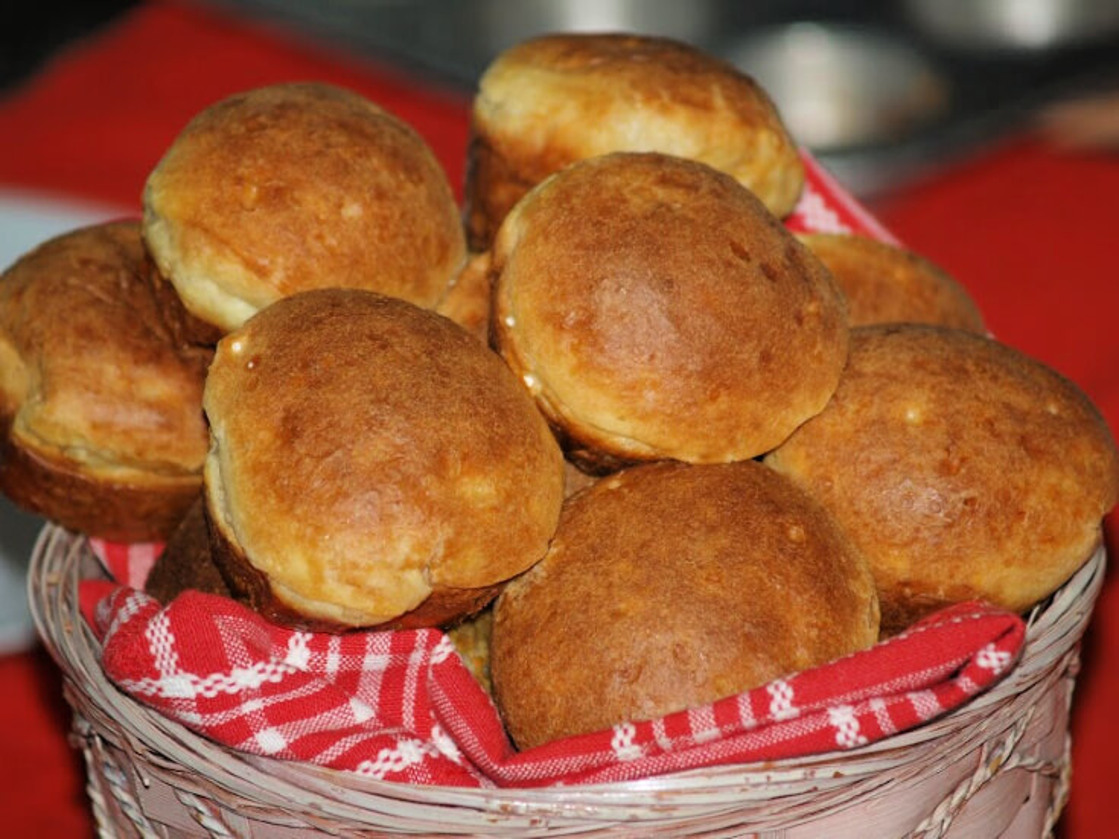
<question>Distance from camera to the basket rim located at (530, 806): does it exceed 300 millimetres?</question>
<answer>yep</answer>
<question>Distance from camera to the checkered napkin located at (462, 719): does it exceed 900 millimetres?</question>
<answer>nope</answer>
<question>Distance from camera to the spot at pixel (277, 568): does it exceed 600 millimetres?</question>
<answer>nope</answer>
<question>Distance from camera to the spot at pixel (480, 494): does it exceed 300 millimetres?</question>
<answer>yep</answer>
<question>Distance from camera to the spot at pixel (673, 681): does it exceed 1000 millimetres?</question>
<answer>nope</answer>
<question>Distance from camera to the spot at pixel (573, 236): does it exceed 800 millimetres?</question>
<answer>nope</answer>
